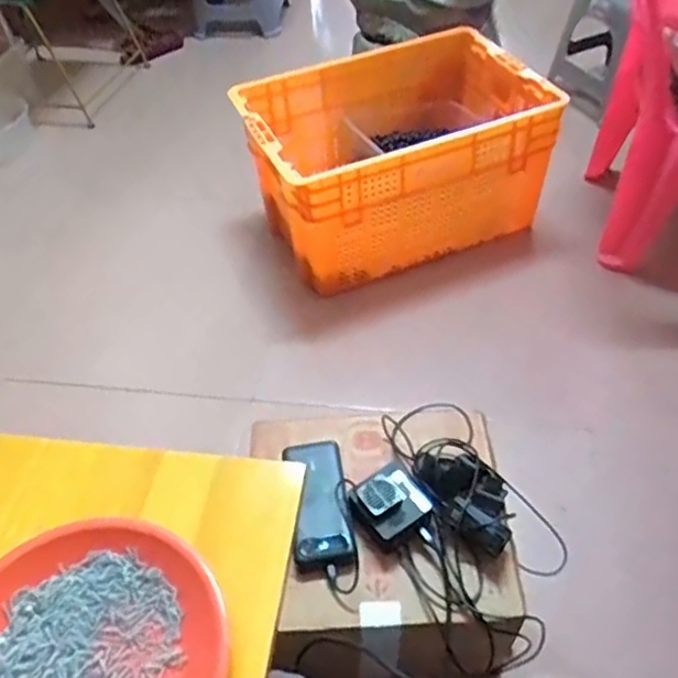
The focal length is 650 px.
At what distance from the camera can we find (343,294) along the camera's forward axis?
139.2 cm

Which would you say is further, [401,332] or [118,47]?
[118,47]

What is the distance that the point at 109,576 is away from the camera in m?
0.47

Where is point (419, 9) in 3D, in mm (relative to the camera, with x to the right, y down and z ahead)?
(192, -781, 1531)

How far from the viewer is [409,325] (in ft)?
4.75

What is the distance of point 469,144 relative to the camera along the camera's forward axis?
1.22 meters

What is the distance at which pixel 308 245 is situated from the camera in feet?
4.24

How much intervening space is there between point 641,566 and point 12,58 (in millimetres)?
2158

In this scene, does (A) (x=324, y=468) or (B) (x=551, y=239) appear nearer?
(A) (x=324, y=468)

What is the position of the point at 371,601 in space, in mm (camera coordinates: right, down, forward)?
(36, 291, 717)

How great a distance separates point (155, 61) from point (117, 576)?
2167 millimetres

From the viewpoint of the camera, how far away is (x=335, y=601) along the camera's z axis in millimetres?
718

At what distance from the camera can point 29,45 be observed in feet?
6.55

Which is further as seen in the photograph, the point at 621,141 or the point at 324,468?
the point at 621,141

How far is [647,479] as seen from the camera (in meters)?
1.03

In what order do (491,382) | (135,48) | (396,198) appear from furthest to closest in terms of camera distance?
(135,48) → (491,382) → (396,198)

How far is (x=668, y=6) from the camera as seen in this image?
1053 millimetres

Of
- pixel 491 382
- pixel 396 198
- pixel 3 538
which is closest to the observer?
pixel 3 538

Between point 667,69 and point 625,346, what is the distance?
52.4 cm

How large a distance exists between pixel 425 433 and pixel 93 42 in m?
1.98

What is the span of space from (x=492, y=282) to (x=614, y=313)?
262 millimetres

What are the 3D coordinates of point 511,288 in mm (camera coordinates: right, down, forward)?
(369, -107, 1383)

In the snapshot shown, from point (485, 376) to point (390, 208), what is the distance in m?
0.44
